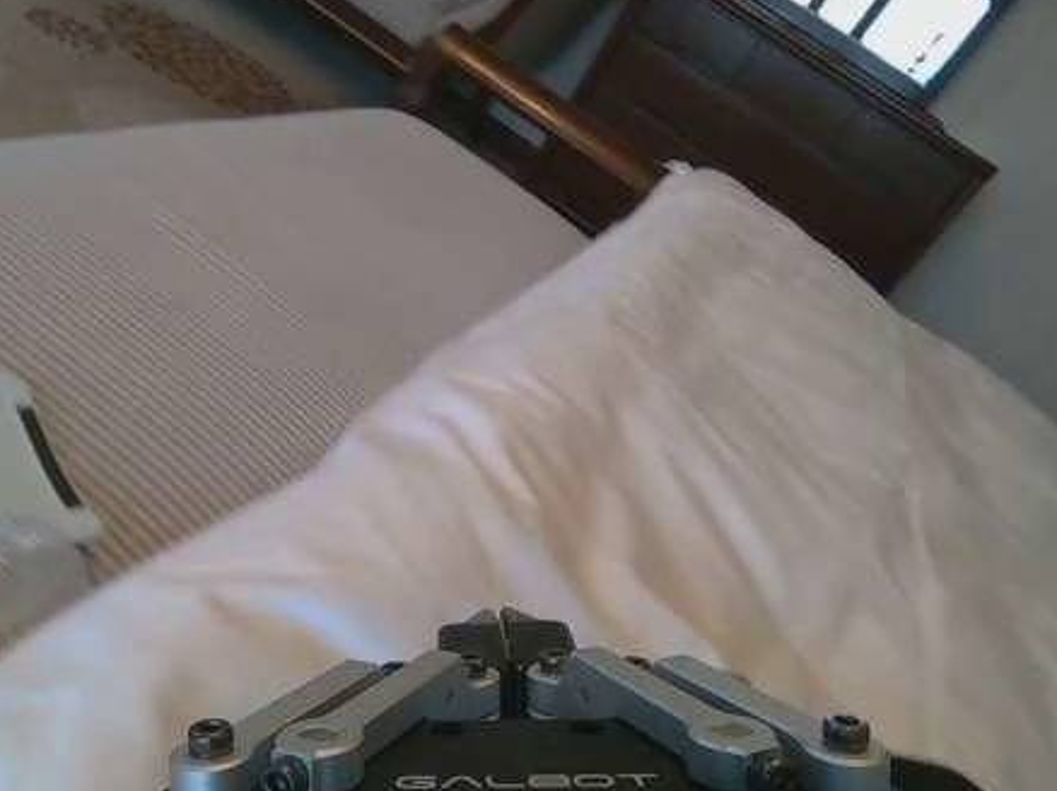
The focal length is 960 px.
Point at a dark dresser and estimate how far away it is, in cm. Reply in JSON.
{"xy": [701, 75], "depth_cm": 281.4}
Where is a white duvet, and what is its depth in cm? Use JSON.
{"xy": [696, 449], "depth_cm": 58.3}
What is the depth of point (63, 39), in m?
2.229
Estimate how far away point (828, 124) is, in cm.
272.9
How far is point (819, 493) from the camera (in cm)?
61.9
